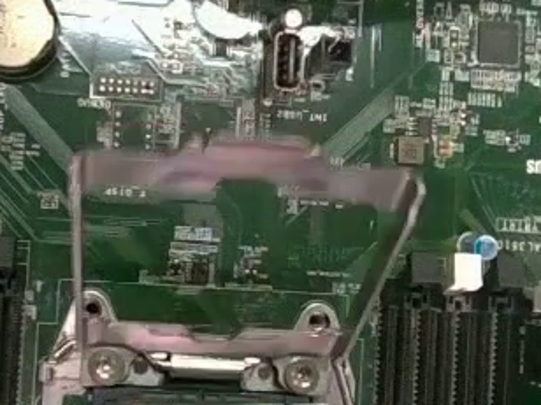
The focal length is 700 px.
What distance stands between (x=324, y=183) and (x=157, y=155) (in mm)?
43

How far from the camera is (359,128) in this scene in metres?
0.181

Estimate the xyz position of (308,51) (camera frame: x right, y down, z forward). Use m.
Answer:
(0.009, -0.038, 0.178)

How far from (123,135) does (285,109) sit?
41 mm

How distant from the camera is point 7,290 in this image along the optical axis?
151mm

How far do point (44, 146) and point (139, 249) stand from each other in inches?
1.35

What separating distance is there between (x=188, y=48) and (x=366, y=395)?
0.097 m

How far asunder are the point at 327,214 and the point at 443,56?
0.052 meters

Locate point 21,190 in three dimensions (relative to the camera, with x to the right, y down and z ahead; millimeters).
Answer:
(-60, -3, 163)

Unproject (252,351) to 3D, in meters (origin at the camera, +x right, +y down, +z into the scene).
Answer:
(-0.005, 0.036, 0.167)

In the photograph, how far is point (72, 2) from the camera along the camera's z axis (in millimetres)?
169

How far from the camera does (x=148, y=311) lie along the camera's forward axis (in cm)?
16.7

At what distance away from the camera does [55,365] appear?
0.160 meters

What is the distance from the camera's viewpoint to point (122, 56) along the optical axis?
0.559 ft

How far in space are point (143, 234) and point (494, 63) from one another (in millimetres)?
101

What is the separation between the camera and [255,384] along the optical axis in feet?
0.538

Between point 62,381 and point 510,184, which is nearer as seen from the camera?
point 62,381

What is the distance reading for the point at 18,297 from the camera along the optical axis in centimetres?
16.0

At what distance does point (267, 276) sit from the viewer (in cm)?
17.4

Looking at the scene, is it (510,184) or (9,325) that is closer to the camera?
(9,325)
